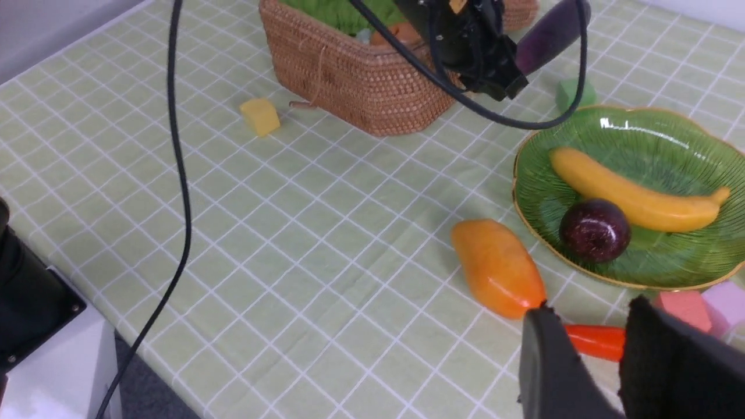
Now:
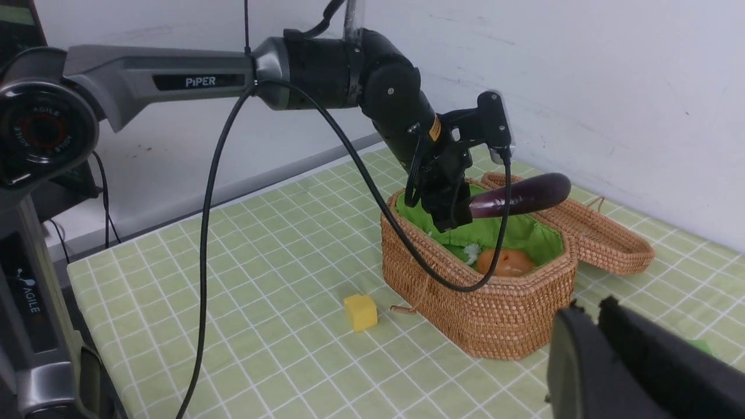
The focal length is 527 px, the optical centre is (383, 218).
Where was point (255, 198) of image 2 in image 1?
[118, 24]
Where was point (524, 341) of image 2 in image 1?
[424, 110]
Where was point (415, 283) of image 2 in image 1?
[310, 76]
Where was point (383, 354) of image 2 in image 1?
[291, 151]
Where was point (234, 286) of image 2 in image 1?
[119, 117]
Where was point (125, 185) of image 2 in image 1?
out of view
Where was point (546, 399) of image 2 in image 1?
[449, 158]
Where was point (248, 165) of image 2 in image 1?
out of view
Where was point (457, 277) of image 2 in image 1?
[348, 54]
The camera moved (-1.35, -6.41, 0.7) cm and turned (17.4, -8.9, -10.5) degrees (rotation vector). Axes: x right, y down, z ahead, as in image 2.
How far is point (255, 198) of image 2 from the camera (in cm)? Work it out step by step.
Same point in image 1: (118, 24)
Lens distortion: small
Without the rotation = (118, 24) rotated by (-17.4, 8.9, 10.5) degrees = (248, 166)
Shift in y = 166 − 198 = -32 px
Pixels from centre = 166 − 218 = -52 px
Depth = (focal length × move down − pixels from centre × move ahead) / shift = (527 × (-6.41) − (-52) × 0.7) / (-32) = (-3378.07 − (-36.4)) / (-32) = -3341.67 / (-32) = 104.4 cm
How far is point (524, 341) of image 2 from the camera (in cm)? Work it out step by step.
Same point in image 1: (424, 110)
Lens distortion: small
Without the rotation = (424, 110) rotated by (-17.4, 8.9, 10.5) degrees = (512, 288)
Shift in y = 288 − 341 = -53 px
Pixels from centre = 288 − 218 = 70 px
Depth = (focal length × move down − pixels from centre × move ahead) / shift = (527 × (-6.41) − 70 × 0.7) / (-53) = (-3378.07 − 49) / (-53) = -3427.07 / (-53) = 64.7 cm
